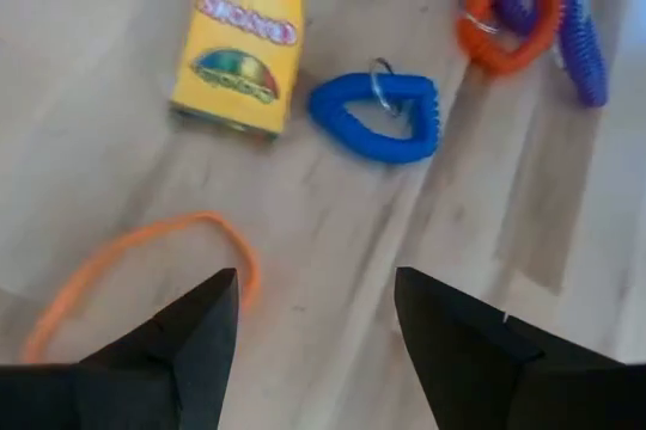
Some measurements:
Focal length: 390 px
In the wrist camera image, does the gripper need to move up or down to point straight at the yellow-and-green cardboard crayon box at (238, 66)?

It has to go up to point at the yellow-and-green cardboard crayon box.

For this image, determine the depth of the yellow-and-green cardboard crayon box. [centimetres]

The yellow-and-green cardboard crayon box sits about 13 cm away.

